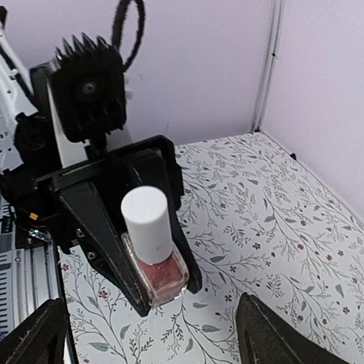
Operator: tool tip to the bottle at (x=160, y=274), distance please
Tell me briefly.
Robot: The gap between the jaw tips and the bottle at (x=160, y=274) is about 1.9 centimeters.
